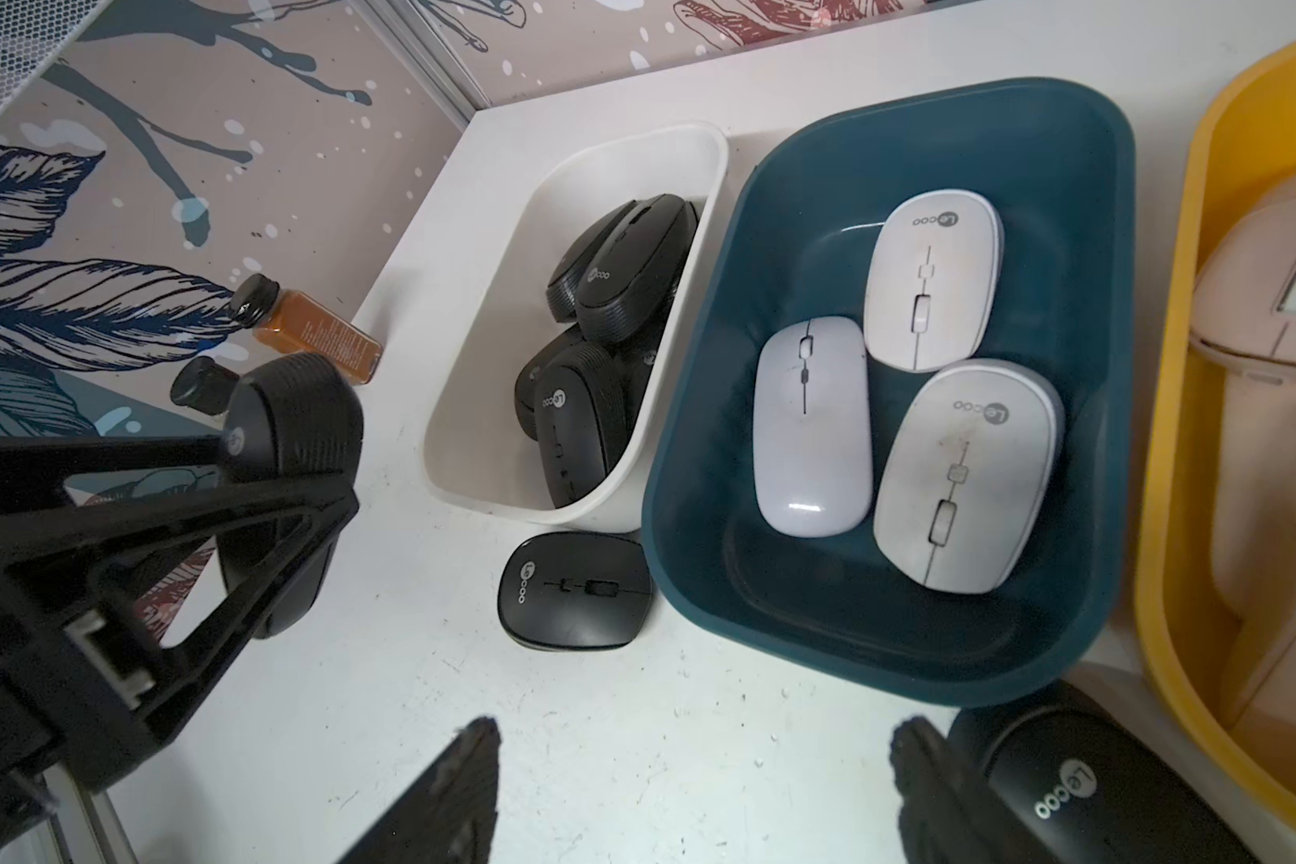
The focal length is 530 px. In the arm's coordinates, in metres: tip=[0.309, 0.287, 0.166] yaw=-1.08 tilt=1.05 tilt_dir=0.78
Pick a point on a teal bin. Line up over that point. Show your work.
Teal bin: at (1106, 221)
Where the gripper would land: (865, 757)
Offset right in the picture: about 0.125 m
Offset up in the picture: about 0.163 m
Picture right, in the arm's axes = (cos(yaw), sin(yaw)) = (cos(-1.08), sin(-1.08)) = (0.471, -0.882)
Picture up, in the arm's axes = (-sin(yaw), cos(yaw)) = (0.882, 0.471)
Move = offset right * picture right + offset up * picture up = 0.125 * (0.471, -0.882) + 0.163 * (0.882, 0.471) = (0.203, -0.033) m
Goal = tip + move = (0.309, 0.287) + (0.203, -0.033) = (0.512, 0.254) m
Length of the move = sqrt(0.203^2 + (-0.033)^2) = 0.206 m
Lined up to begin with (within 0.02 m)? 0.206 >= 0.02, so no
